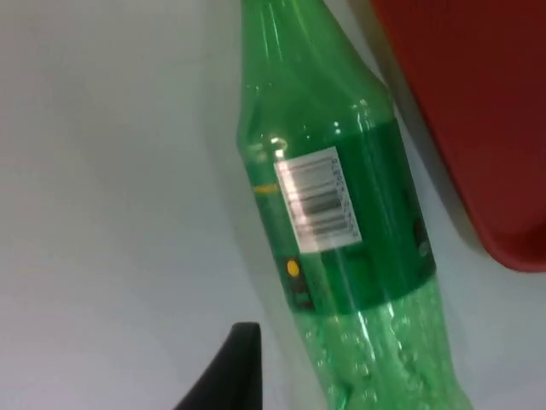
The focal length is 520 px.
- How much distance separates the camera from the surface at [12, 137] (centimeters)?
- 21.3 centimeters.
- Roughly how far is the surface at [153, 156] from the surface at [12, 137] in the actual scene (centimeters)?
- 5.5 centimeters.
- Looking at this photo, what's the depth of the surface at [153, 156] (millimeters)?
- 222 millimeters.
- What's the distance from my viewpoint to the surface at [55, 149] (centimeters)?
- 21.6 centimeters.
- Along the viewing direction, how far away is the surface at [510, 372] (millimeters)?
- 261 millimeters.
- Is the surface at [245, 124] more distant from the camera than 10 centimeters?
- Yes.
